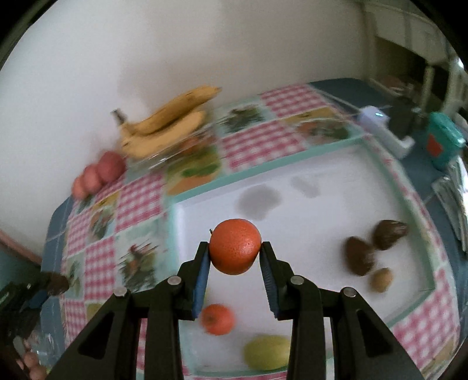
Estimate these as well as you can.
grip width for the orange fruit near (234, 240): 1.2 inches
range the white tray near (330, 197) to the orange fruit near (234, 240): 6.2 inches
